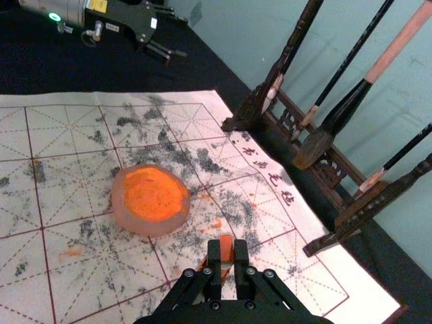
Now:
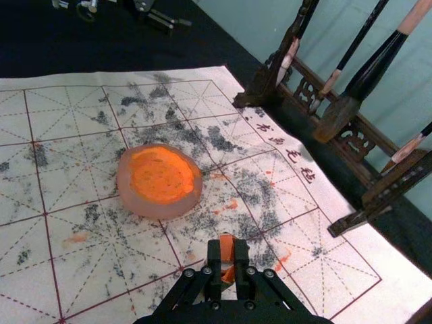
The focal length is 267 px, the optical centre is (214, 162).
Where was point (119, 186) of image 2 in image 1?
[112, 203]
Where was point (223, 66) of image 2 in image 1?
[214, 90]
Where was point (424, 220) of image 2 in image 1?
[390, 242]
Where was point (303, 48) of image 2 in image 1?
[287, 82]
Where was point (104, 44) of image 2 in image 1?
[103, 65]
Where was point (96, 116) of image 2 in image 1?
[93, 135]
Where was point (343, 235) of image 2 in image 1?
[316, 255]
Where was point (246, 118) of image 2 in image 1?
[233, 142]
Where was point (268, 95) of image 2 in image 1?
[254, 121]
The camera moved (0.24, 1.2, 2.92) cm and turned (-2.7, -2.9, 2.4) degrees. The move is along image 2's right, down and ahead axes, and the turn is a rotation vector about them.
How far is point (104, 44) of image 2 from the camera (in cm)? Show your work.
Match in image 1: (103, 65)
Lens distortion: small
Without the rotation = (103, 65) rotated by (2.7, 2.9, -2.4) degrees = (113, 57)
Shift in y = 57 - 44 = 13 px
Pixels from centre = 57 - 162 = -105 px
Depth = (focal length * move down - pixels from centre * move ahead) / shift = (267 * 1.2 - (-105) * 2.92) / 13 = (320.4 - (-306.6)) / 13 = 627 / 13 = 48.2 cm
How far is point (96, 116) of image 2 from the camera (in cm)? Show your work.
Match in image 1: (93, 135)
Lens distortion: small
Without the rotation = (93, 135) rotated by (2.7, 2.9, -2.4) degrees = (107, 128)
Shift in y = 128 - 116 = 12 px
Pixels from centre = 128 - 162 = -34 px
Depth = (focal length * move down - pixels from centre * move ahead) / shift = (267 * 1.2 - (-34) * 2.92) / 12 = (320.4 - (-99.28)) / 12 = 419.68 / 12 = 35.0 cm
